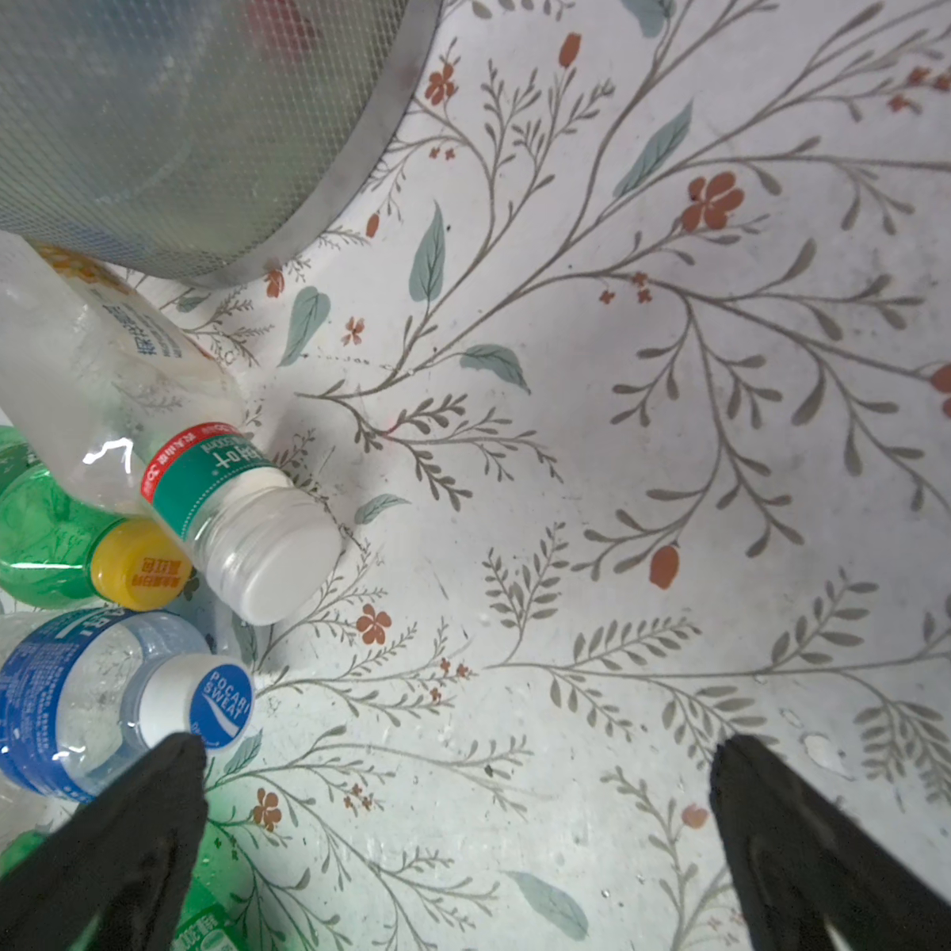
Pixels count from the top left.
Operator: how far forward must the claw go to be level with the blue-labelled bottle at <71, 708>
Tell me briefly.
Robot: 6.2 cm.
Operator: Should the end effector go left or right so it's aligned with the blue-labelled bottle at <71, 708>? Tell me briefly.
Robot: The blue-labelled bottle at <71, 708>? left.
